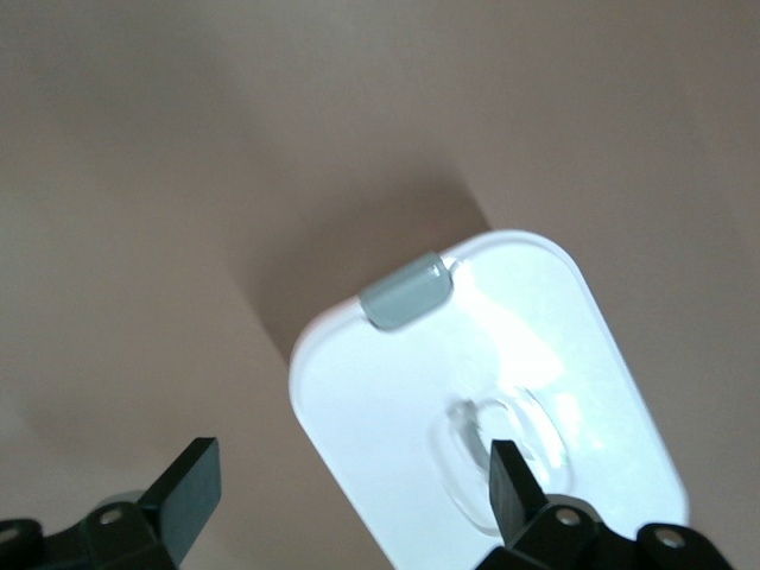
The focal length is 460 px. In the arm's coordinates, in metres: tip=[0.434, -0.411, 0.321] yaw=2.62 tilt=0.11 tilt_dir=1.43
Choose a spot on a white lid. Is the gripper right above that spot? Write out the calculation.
White lid: at (401, 409)
Going straight down, the gripper lands at: (359, 333)
Offset right in the picture: about 0.030 m
Offset up in the picture: about -0.061 m
Picture right, in the arm's axes = (cos(yaw), sin(yaw)) = (cos(2.62), sin(2.62)) = (-0.867, 0.498)
Picture up, in the arm's axes = (-sin(yaw), cos(yaw)) = (-0.498, -0.867)
Move = offset right * picture right + offset up * picture up = 0.030 * (-0.867, 0.498) + (-0.061) * (-0.498, -0.867) = (0.004, 0.068) m
Target = tip + move = (0.434, -0.411) + (0.004, 0.068) = (0.438, -0.343) m
Distance to move = sqrt(0.004^2 + 0.068^2) = 0.068 m
Lined up (within 0.02 m)? 0.068 >= 0.02, so no
